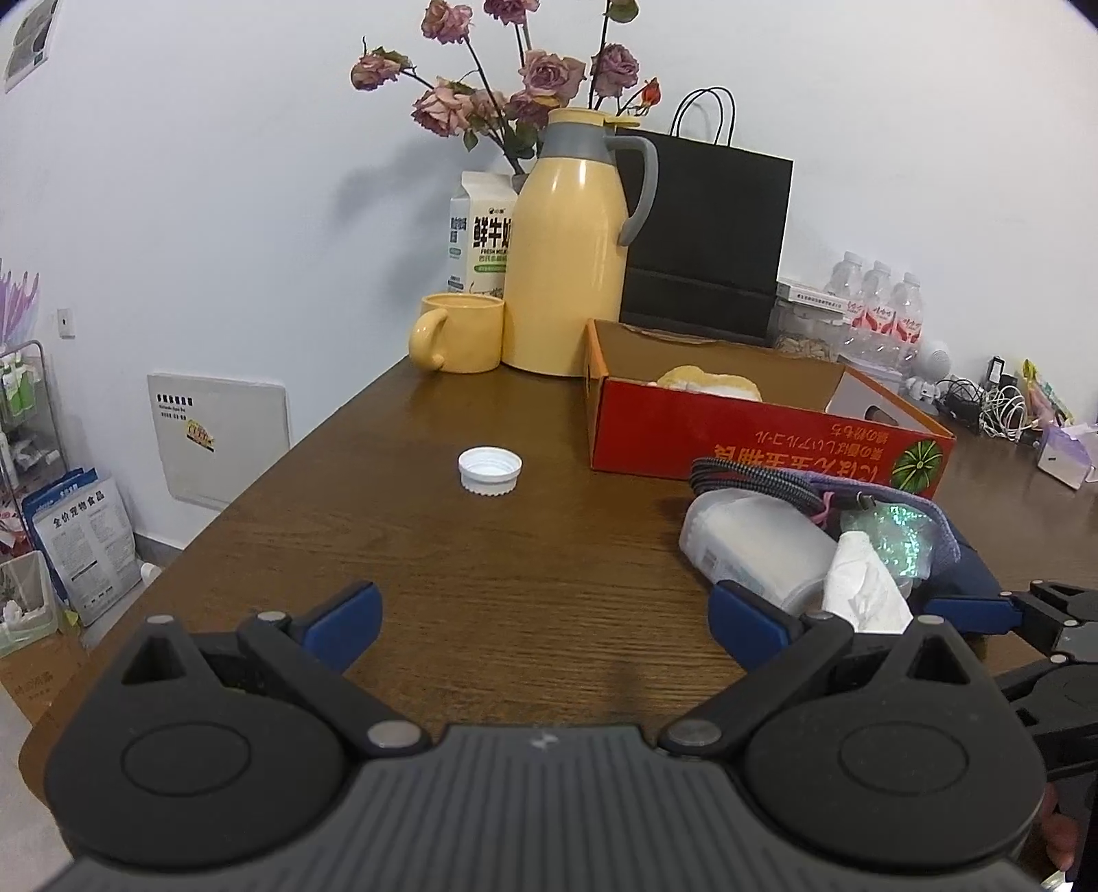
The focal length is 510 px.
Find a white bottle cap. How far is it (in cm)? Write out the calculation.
Location: (489, 468)
Endpoints: (458, 471), (521, 471)
Span in pixels = 521 - 458 = 63 px
True span ~ 4.1 cm
Depth = focal length * true span / span in pixels = 510 * 4.1 / 63 = 33.2 cm
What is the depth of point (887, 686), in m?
0.061
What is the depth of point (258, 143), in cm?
70.3
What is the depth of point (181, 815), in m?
0.035
